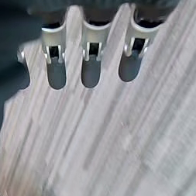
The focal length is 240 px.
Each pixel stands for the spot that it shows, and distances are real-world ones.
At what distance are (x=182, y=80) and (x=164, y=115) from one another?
9.7 cm

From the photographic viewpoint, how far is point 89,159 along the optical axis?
2.676ft

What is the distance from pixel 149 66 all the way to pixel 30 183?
61.9 cm

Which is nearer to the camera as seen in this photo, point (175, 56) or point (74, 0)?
point (74, 0)

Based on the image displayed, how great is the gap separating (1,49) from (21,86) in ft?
0.051

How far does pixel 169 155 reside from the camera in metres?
0.682

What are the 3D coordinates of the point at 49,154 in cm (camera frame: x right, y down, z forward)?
(-18.4, 21.7, 91.4)

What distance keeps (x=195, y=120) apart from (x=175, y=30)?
23.8 centimetres

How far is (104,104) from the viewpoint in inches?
32.18

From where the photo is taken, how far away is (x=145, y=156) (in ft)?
2.343

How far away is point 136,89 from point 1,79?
28.21 inches

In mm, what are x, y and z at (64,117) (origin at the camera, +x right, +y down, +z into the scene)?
(-121, 73, 904)

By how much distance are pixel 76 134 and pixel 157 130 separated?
27.8 cm

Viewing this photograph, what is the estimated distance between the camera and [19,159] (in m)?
0.989

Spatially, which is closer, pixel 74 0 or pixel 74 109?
pixel 74 0

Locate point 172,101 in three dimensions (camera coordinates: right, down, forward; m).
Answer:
(0.186, 0.012, 0.699)

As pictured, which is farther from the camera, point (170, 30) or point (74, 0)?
point (170, 30)

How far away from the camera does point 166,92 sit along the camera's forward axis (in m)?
0.712

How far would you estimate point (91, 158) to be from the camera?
0.812 metres

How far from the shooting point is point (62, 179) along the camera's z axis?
859 millimetres

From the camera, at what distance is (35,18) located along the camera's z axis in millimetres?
70
